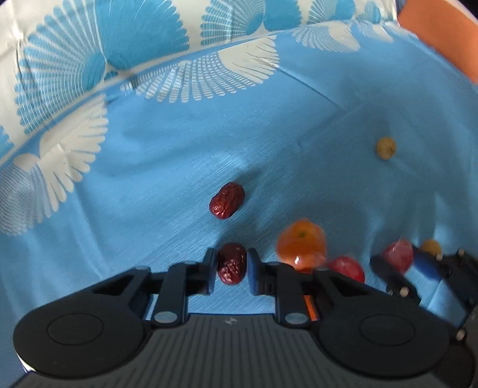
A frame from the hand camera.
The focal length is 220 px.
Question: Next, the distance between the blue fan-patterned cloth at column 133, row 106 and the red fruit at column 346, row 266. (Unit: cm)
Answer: 28 cm.

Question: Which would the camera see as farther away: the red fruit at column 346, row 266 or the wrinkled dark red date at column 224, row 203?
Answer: The wrinkled dark red date.

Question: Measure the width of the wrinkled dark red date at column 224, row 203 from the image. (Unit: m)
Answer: 0.02 m.

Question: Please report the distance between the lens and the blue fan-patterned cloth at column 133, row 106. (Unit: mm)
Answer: 244 mm.

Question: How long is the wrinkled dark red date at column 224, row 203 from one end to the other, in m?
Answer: 0.03 m.

